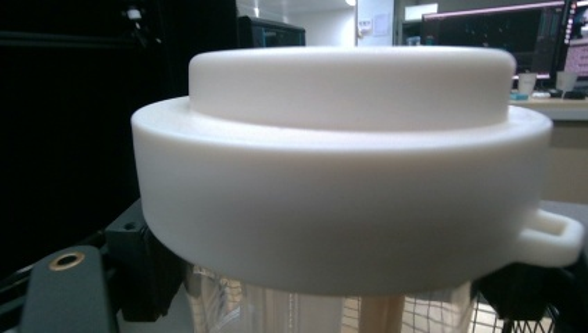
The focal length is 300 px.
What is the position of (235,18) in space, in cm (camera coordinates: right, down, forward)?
(-23.6, -59.7, 121.6)

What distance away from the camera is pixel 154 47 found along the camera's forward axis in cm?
127.2

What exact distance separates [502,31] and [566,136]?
0.633 meters

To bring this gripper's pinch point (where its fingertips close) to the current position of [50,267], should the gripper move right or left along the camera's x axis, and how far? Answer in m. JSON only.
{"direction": "left", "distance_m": 0.060}

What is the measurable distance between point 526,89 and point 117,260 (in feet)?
5.876

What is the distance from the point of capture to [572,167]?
4.015ft

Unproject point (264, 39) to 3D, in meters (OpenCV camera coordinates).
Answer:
(-0.134, -0.580, 1.378)

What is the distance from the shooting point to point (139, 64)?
1268 mm

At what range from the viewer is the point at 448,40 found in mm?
1568

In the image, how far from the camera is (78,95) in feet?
3.429

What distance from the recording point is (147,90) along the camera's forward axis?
1308 mm

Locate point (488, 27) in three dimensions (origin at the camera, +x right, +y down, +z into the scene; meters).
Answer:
(0.985, -0.701, 1.507)

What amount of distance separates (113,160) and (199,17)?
26.98 inches

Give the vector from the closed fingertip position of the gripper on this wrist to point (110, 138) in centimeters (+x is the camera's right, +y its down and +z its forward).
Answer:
(-72.9, -11.7, 106.6)

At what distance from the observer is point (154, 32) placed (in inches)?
49.41

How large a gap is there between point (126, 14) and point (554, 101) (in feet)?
5.716

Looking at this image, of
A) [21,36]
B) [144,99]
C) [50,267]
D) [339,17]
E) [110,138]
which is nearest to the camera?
[50,267]

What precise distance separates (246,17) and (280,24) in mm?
304

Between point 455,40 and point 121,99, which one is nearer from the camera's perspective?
point 121,99

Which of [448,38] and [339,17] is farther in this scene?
[339,17]

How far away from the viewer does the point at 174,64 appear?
1322 mm

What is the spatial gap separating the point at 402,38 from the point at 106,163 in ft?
12.934

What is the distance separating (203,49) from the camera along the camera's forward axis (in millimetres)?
1296

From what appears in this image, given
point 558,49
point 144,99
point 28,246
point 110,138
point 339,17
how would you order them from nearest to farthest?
point 28,246
point 110,138
point 144,99
point 558,49
point 339,17

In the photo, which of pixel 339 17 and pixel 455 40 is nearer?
pixel 455 40

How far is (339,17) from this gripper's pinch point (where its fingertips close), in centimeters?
429.4

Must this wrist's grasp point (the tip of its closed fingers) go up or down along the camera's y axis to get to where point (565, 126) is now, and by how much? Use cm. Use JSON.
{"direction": "up", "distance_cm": 16.2}
